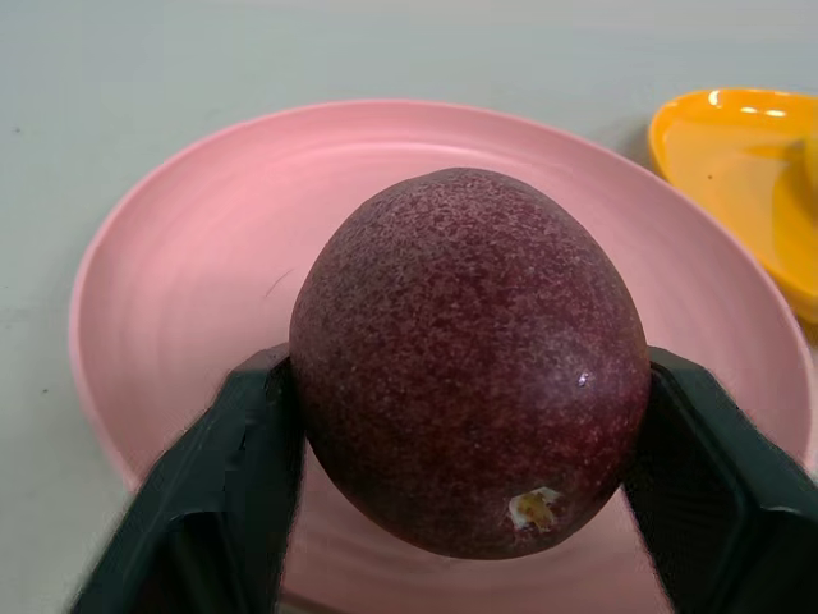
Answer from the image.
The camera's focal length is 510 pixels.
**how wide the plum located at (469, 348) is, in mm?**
~59 mm

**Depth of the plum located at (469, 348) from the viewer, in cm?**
~6.8 cm

